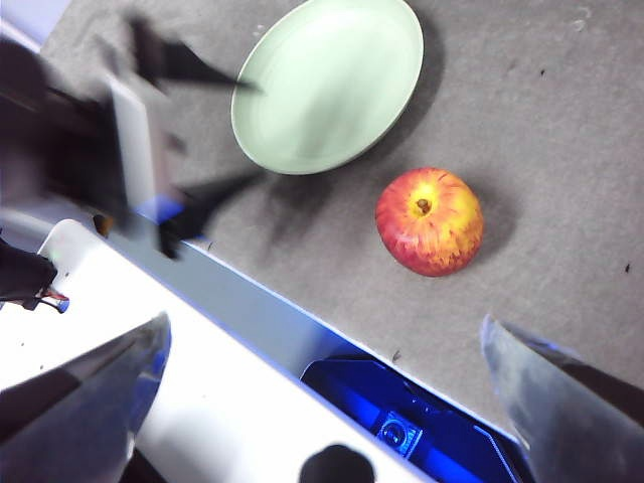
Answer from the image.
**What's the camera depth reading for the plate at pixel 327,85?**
45.1 centimetres.

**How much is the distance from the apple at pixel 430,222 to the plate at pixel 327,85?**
22.7 centimetres.

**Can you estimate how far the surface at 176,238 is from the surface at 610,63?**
33.4 centimetres.

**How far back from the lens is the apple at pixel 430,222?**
28.9 centimetres.

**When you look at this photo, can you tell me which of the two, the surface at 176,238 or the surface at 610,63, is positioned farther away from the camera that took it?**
The surface at 610,63.

